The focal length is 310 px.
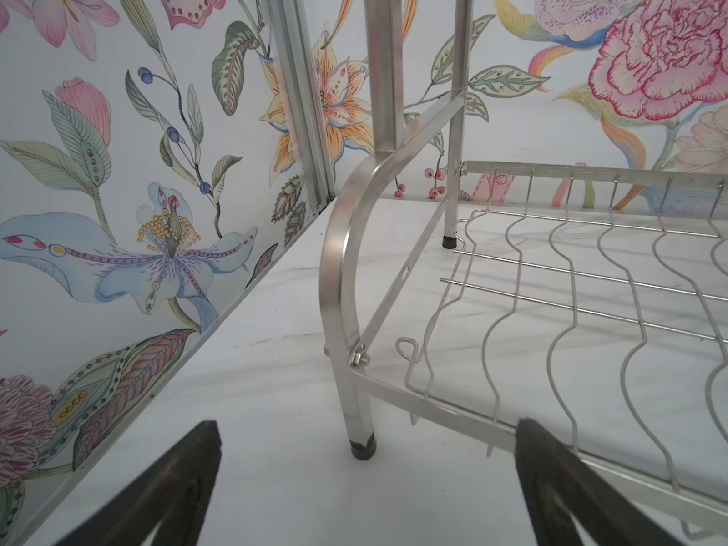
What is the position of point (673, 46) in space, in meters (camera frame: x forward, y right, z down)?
(0.311, 0.325, -0.222)

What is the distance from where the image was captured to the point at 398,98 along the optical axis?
137 mm

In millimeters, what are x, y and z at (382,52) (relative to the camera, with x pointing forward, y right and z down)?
(125, 8, -86)

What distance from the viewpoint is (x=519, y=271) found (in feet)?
0.993

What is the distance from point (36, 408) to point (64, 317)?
6.4 centimetres

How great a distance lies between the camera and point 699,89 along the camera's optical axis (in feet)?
1.055

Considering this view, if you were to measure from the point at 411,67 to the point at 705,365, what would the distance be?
0.409m

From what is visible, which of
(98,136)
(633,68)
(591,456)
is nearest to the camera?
(591,456)

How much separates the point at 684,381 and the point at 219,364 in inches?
13.47

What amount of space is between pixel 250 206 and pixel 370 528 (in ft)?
1.167

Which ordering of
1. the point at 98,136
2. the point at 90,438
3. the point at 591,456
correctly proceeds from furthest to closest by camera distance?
1. the point at 90,438
2. the point at 98,136
3. the point at 591,456

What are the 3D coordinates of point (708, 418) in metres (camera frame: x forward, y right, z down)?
(0.186, 0.210, 0.083)

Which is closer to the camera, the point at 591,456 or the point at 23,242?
the point at 591,456

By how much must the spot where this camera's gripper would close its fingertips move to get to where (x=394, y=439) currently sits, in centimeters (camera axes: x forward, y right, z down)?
(10.4, 1.9, 5.1)

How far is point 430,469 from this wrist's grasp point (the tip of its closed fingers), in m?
0.114

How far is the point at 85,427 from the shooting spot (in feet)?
0.867

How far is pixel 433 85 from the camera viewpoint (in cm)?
40.5

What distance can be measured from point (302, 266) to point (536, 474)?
30.1 cm

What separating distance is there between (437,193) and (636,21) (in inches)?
10.77

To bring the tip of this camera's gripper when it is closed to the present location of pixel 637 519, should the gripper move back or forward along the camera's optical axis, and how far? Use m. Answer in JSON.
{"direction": "back", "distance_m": 0.036}

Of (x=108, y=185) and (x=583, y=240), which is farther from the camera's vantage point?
(x=583, y=240)

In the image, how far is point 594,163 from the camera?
1.276ft

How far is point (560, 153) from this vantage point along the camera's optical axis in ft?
1.301

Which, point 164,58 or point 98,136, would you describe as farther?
point 164,58

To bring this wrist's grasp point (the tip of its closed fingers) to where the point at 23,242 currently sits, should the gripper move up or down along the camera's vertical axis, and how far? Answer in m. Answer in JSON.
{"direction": "up", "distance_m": 0.069}

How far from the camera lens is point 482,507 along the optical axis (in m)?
0.167

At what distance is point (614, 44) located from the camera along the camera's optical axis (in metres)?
0.326
